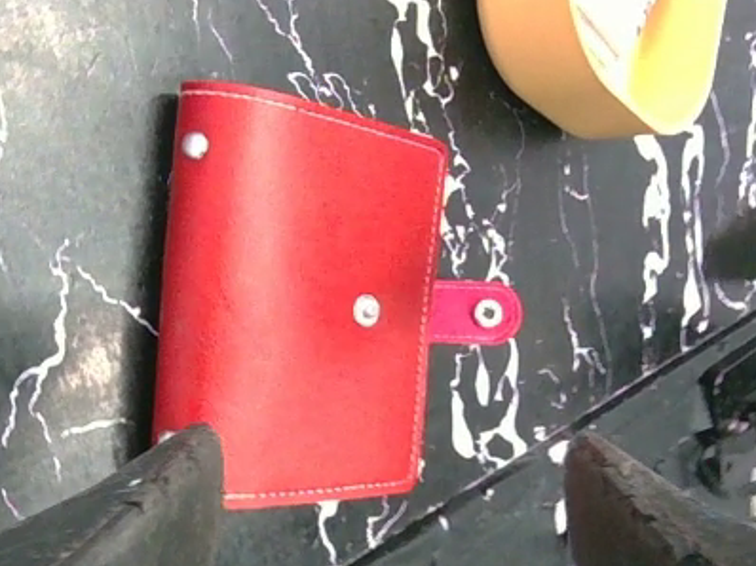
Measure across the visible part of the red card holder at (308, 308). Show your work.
True size ≈ 10.2 cm
Edges: (325, 500), (357, 116)
Apparent size = sqrt((357 - 325)^2 + (500 - 116)^2) = 385 px
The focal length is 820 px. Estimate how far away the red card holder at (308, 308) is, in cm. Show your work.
Depth = focal length * true size / apparent size = 820 * 10.2 / 385 = 21.7 cm
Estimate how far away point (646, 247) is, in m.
0.38
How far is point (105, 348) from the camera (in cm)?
20.1
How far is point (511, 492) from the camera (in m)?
0.32
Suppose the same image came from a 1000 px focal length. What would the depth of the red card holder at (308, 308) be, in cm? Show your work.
Depth = focal length * true size / apparent size = 1000 * 10.2 / 385 = 26.5 cm
